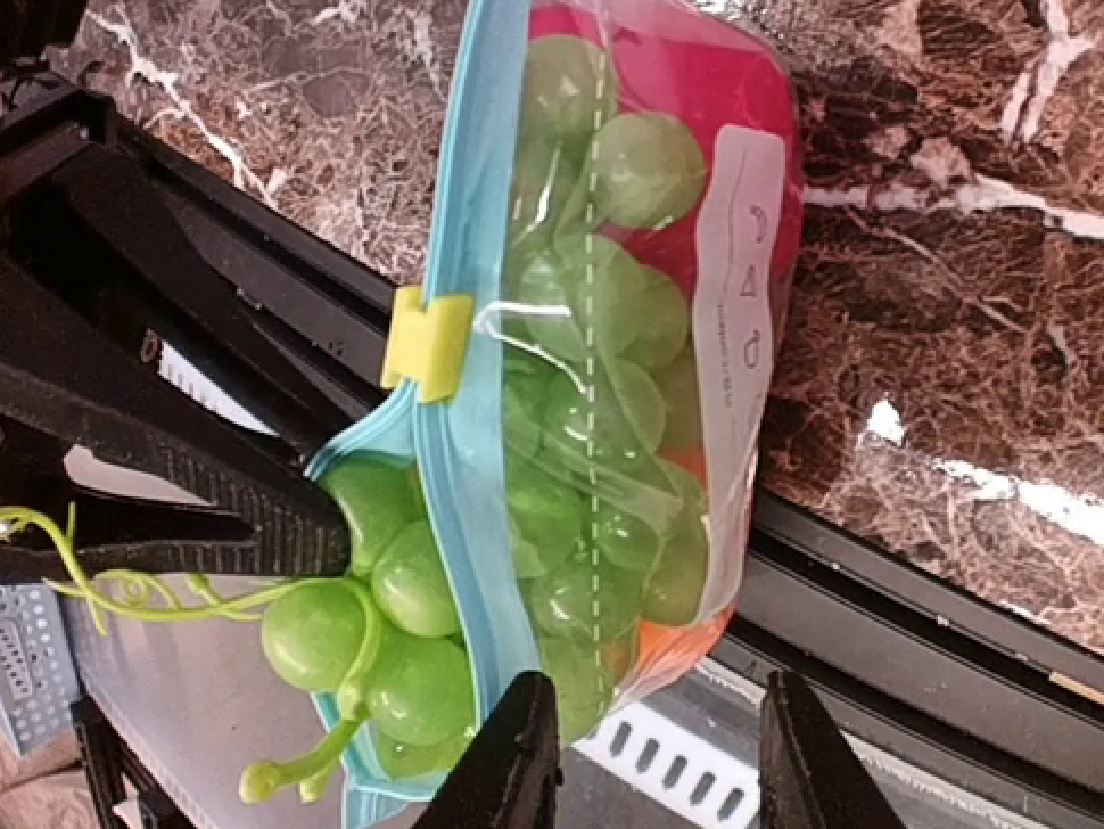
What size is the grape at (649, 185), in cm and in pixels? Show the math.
Actual size: about 1.8 cm
Endpoints: (649, 112), (649, 228)
Size in the image = 228 - 112 = 116 px
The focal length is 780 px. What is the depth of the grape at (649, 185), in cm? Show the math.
Depth = focal length * actual size / size in the image = 780 * 1.8 / 116 = 12.1 cm
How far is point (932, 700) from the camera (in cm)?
19.1
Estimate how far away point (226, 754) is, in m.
0.377
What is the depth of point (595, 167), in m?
0.113
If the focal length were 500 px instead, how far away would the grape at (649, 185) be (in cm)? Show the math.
Depth = focal length * actual size / size in the image = 500 * 1.8 / 116 = 7.8 cm
